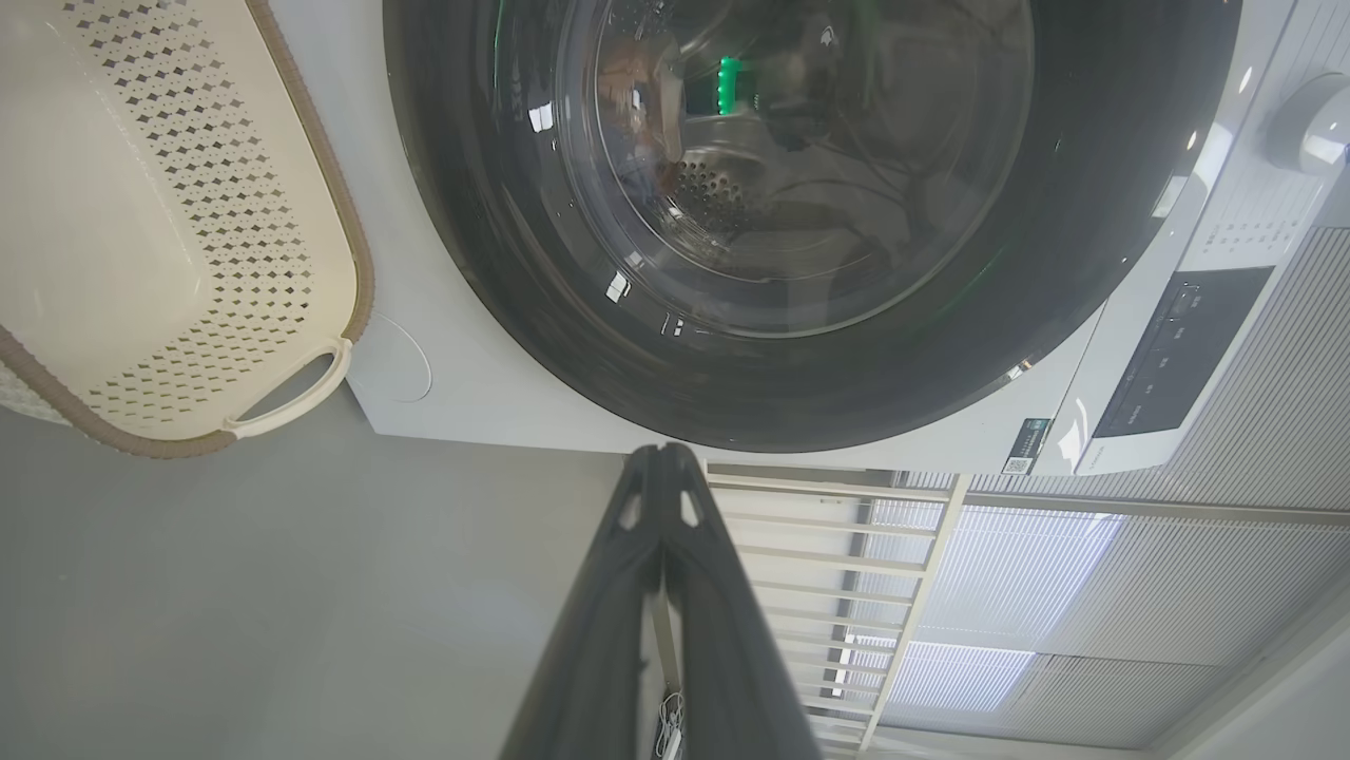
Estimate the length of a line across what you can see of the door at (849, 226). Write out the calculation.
Physical size ≈ 44.6 cm
Opposite edges: (435, 226), (1158, 226)
Size in the image = 1158 − 435 = 723 px
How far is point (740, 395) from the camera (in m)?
0.394
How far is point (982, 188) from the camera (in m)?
0.322
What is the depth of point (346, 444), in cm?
53.2
